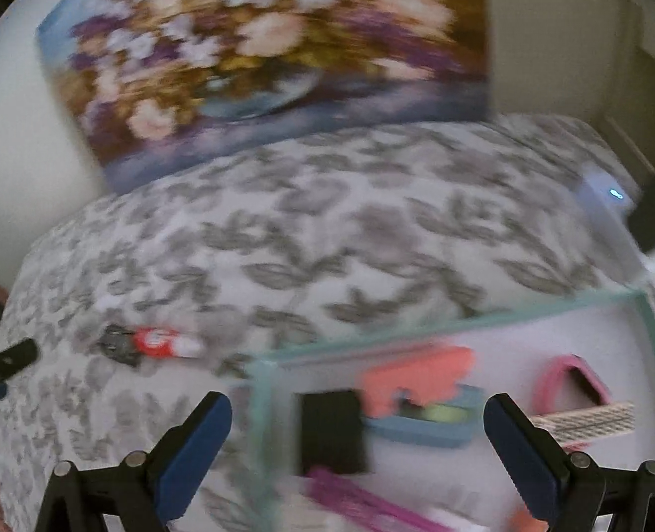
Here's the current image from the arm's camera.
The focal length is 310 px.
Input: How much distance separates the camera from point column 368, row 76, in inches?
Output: Estimated at 11.8 inches.
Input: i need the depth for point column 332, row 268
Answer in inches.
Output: It's 9.5 inches away.
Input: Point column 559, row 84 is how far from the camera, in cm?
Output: Looks like 29.5 centimeters.
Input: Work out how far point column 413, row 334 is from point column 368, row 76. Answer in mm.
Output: Best guess: 291 millimeters.
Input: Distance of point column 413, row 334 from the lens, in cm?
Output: It's roughly 17.0 centimeters from the lens.
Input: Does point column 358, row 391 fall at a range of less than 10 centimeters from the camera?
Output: no
